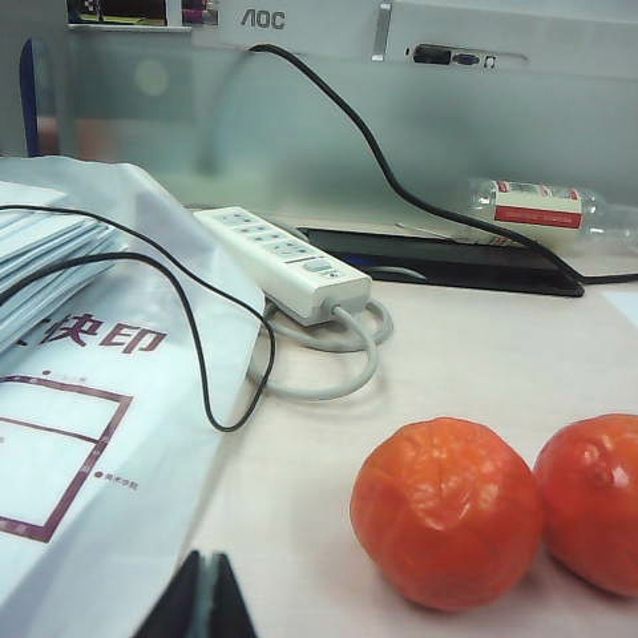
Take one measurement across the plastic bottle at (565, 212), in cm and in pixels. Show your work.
Real size ≈ 5.7 cm
Edges: (563, 246), (568, 187)
Size in the image = √((568 - 563)² + (246 - 187)²) = 59 px
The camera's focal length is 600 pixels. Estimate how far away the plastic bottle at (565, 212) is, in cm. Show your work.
Distance from the camera = focal length × real size / size in the image = 600 × 5.7 / 59 = 58.0 cm
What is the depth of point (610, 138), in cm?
60.9
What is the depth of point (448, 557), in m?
0.23
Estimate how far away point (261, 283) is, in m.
0.47
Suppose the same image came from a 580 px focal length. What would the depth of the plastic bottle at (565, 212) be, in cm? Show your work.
Distance from the camera = focal length × real size / size in the image = 580 × 5.7 / 59 = 56.0 cm
